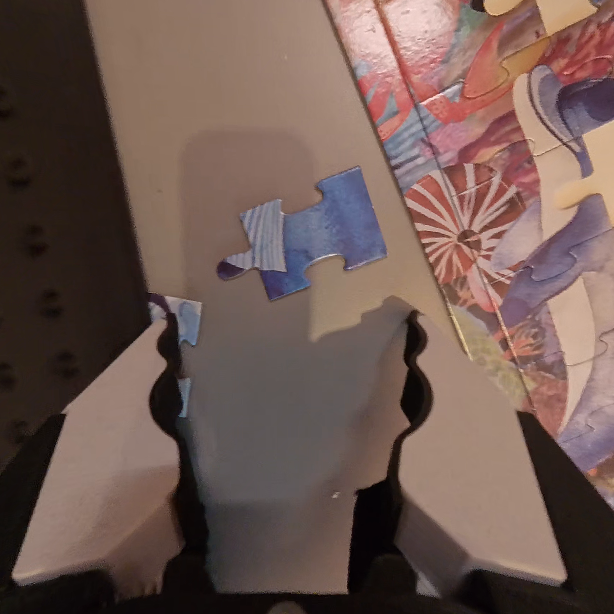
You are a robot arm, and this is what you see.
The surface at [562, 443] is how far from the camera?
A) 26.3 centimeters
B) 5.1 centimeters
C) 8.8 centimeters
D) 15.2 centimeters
D)

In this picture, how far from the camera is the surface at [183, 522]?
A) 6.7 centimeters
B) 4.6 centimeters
A)

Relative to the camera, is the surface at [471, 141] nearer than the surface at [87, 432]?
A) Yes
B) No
B)

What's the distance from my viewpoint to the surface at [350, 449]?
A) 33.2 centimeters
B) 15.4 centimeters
B)

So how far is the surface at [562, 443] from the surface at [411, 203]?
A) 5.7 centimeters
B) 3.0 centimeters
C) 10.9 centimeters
C)

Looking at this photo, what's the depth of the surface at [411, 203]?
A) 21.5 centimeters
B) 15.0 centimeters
B)

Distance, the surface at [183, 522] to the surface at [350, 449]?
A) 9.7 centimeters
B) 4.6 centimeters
A)

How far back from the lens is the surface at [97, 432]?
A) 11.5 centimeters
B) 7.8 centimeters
B)

